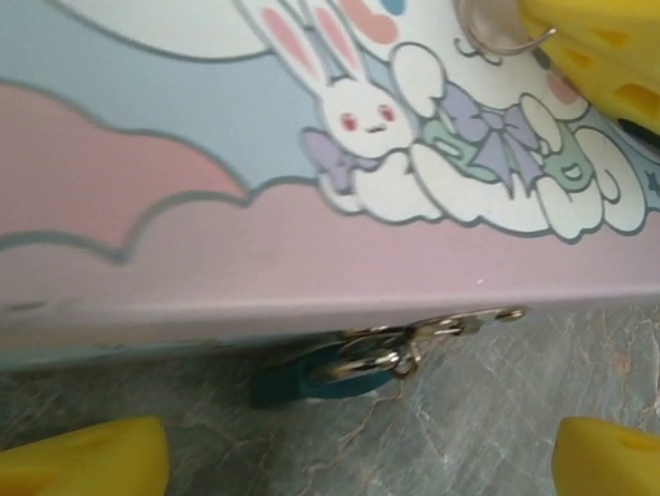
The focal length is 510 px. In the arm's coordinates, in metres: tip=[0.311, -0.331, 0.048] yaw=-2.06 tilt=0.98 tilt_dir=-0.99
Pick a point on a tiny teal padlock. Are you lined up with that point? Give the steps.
Tiny teal padlock: at (319, 380)
Where the gripper would land if lowered straight down: (275, 442)
Gap right in the picture ≈ -0.007 m (measured parallel to the ground, though from here the point appears right of the landing spot)
Gap up in the picture ≈ 0.011 m
Picture right, in the arm's axes = (cos(yaw), sin(yaw)) = (cos(-2.06), sin(-2.06)) = (-0.470, -0.883)
Picture up, in the arm's axes = (-sin(yaw), cos(yaw)) = (0.883, -0.470)
Move = gap right * picture right + gap up * picture up = -0.007 * (-0.470, -0.883) + 0.011 * (0.883, -0.470) = (0.013, 0.001) m
New position = tip + move = (0.311, -0.331) + (0.013, 0.001) = (0.324, -0.330) m
Distance to move = sqrt(0.013^2 + 0.001^2) = 0.013 m
Lined up (within 0.02 m)? 0.013 < 0.02, so yes
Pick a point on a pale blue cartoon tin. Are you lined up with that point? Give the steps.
Pale blue cartoon tin: at (206, 200)
Where the gripper would land if lowered straight down: (275, 442)
Gap right in the picture ≈ -0.044 m
Gap up in the picture ≈ 0.021 m
Picture right, in the arm's axes = (cos(yaw), sin(yaw)) = (cos(-2.06), sin(-2.06)) = (-0.470, -0.883)
Picture up, in the arm's axes = (-sin(yaw), cos(yaw)) = (0.883, -0.470)
Move = gap right * picture right + gap up * picture up = -0.044 * (-0.470, -0.883) + 0.021 * (0.883, -0.470) = (0.039, 0.029) m
New position = tip + move = (0.311, -0.331) + (0.039, 0.029) = (0.350, -0.302) m
Distance to move = sqrt(0.039^2 + 0.029^2) = 0.049 m
Lined up (within 0.02 m)? 0.049 >= 0.02, so no
